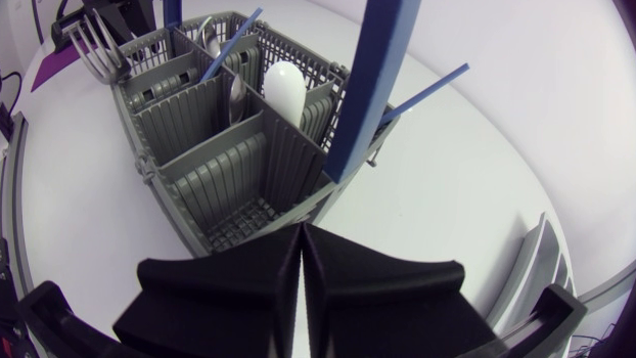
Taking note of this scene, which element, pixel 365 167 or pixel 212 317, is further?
pixel 365 167

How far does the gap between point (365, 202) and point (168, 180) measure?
199 millimetres

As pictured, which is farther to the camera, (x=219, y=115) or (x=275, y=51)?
(x=275, y=51)

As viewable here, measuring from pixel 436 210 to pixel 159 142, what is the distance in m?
0.302

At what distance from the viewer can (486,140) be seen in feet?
1.353

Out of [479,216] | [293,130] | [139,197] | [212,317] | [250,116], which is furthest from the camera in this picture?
[479,216]

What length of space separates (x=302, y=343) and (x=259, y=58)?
26.5 centimetres

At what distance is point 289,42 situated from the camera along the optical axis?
18.0cm

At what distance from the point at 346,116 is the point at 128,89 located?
6.70 inches

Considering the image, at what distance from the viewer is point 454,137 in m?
0.374

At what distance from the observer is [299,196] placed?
0.141 metres

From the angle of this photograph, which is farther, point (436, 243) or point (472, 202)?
point (472, 202)

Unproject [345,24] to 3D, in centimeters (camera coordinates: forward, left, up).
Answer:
(56.1, -8.5, 44.4)

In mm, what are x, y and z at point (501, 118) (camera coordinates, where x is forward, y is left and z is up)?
(464, -496, 153)

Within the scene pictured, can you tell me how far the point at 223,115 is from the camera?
0.540 feet

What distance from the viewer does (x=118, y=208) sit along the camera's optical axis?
0.562 feet

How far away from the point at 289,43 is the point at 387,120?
0.112m

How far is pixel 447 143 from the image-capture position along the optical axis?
356mm

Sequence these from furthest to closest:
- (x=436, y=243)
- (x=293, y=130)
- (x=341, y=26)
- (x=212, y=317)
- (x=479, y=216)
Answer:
(x=341, y=26) → (x=479, y=216) → (x=436, y=243) → (x=293, y=130) → (x=212, y=317)

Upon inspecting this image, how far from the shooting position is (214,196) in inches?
5.22

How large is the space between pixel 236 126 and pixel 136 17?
212 mm

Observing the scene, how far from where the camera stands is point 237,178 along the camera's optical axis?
139 mm

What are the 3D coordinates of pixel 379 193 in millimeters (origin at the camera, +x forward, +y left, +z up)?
(262, -72, -18)
